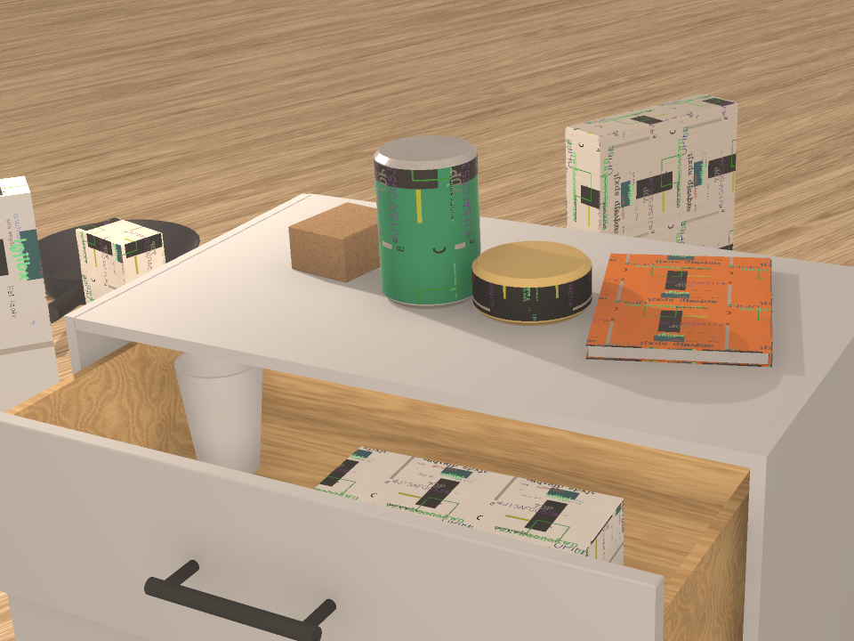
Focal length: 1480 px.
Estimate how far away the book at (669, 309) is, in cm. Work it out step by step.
Physical size ≈ 11.8 cm
Opposite edges: (596, 307), (771, 312)
Size in pixels = √((771 - 596)² + (312 - 307)²) = 175 px
Depth = focal length · physical size / size in pixels = 1480 · 11.8 / 175 = 99.8 cm
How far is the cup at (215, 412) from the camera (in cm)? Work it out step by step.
Physical size ≈ 5.7 cm
Opposite edges: (186, 412), (260, 414)
Size in pixels = √((260 - 186)² + (414 - 412)²) = 74 px
Depth = focal length · physical size / size in pixels = 1480 · 5.7 / 74 = 114.0 cm
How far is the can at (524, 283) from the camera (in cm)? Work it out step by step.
Physical size ≈ 8.2 cm
Opposite edges: (472, 283), (591, 283)
Size in pixels = 591 - 472 = 119 px
Depth = focal length · physical size / size in pixels = 1480 · 8.2 / 119 = 102.0 cm
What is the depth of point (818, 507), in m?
0.973
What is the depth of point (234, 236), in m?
1.234
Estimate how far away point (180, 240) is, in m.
2.085
